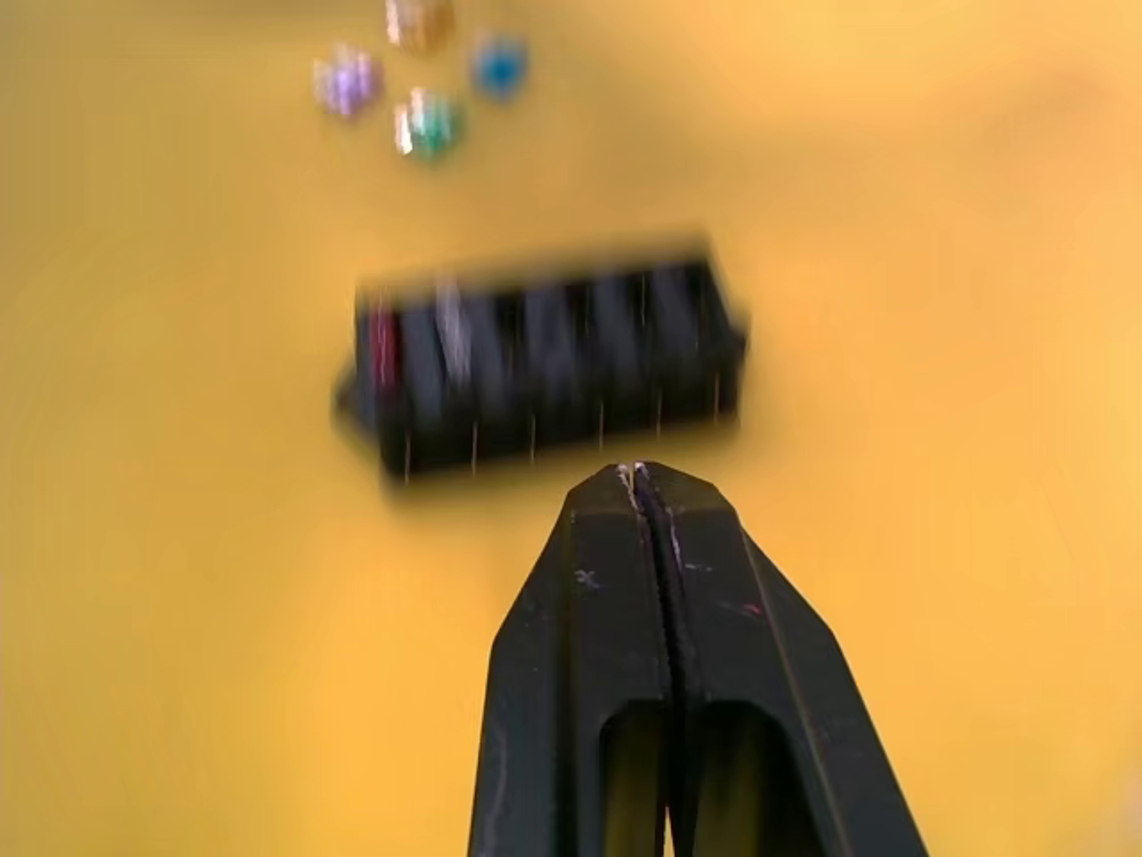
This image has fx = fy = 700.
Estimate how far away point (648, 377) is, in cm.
16.5
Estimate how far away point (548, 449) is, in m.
0.172
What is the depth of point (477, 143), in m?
0.229
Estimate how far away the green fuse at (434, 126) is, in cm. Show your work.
Physical span ≈ 2.2 cm
Edges: (396, 118), (459, 132)
Span in the image = √((459 - 396)² + (132 - 118)²) = 65 px
Depth = focal length · physical span / span in the image = 700 · 2.2 / 65 = 23.7 cm
